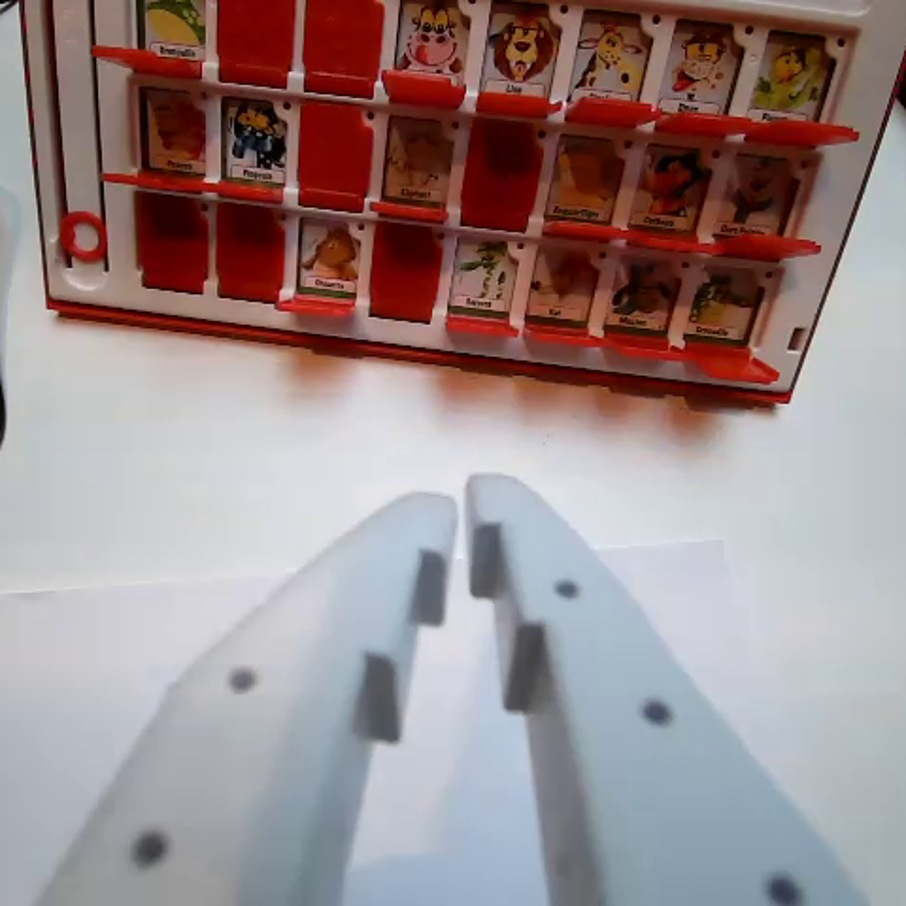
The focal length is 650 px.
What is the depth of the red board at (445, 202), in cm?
24.2
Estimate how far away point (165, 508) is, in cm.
24.8
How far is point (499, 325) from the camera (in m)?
0.260
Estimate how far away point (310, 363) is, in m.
0.277
